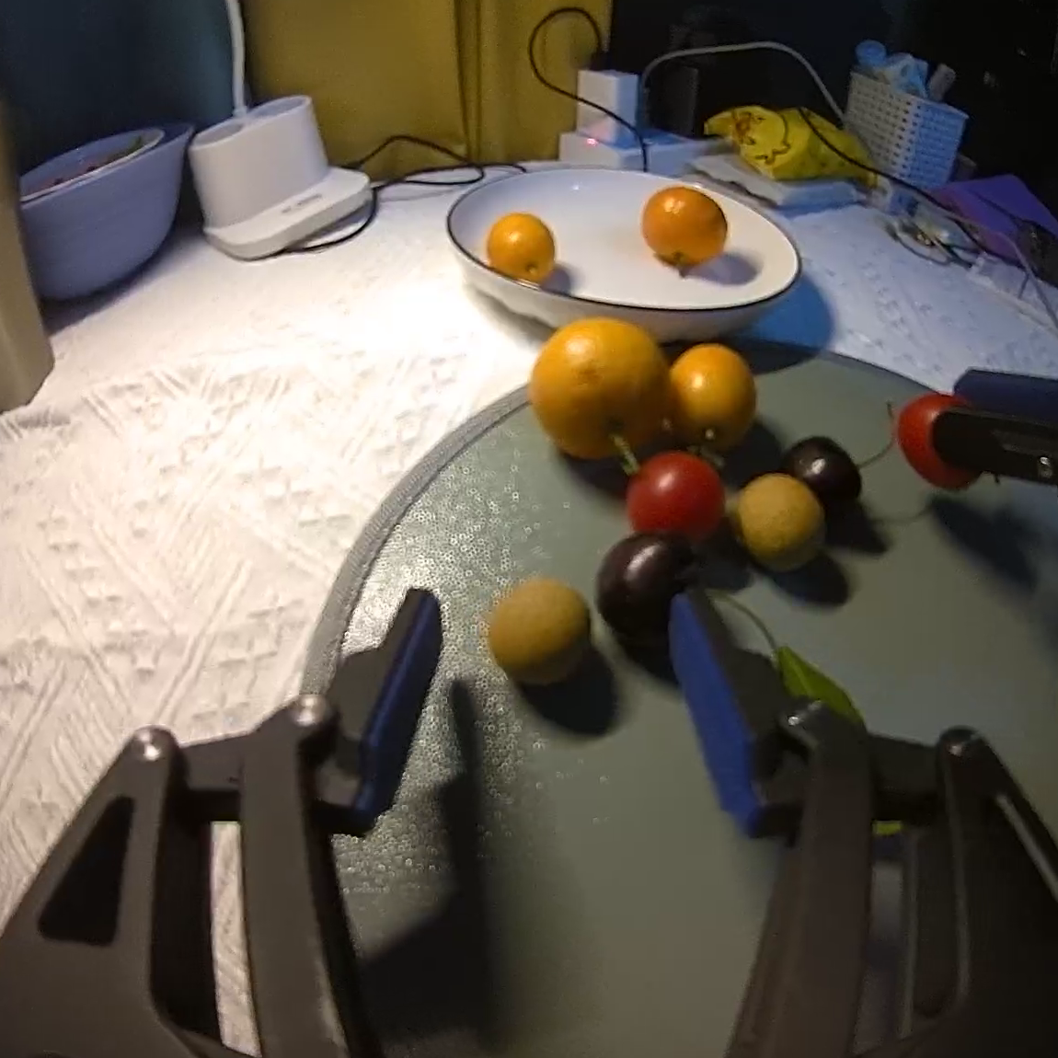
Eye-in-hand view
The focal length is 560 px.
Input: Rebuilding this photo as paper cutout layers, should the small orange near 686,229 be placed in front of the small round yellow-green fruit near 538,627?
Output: no
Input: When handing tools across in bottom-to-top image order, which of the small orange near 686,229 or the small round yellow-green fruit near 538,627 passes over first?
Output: the small round yellow-green fruit
